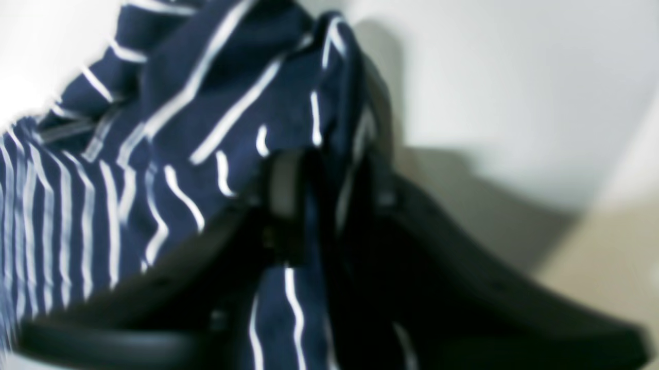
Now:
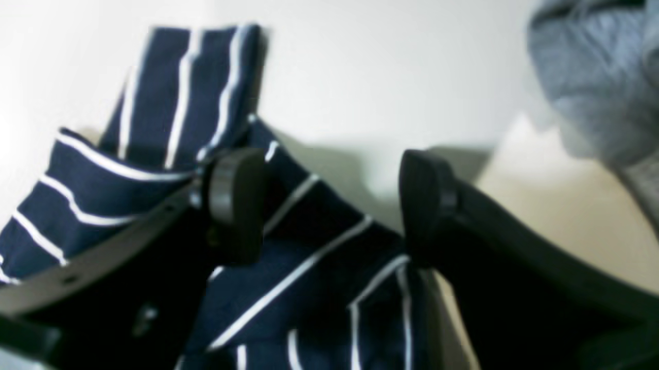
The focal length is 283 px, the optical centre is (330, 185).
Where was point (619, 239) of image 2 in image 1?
out of view
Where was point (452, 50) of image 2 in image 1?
out of view
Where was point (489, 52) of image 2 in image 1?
out of view
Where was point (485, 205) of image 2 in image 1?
on the gripper
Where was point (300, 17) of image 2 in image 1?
out of view
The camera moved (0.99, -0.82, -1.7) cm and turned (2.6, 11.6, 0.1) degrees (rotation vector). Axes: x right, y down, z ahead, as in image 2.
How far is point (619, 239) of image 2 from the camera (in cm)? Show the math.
Same point in image 1: out of view, so can't triangulate
Depth: about 10.7 cm
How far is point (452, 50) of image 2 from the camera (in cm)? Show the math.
Same point in image 1: out of view, so can't triangulate
Depth: about 12.3 cm
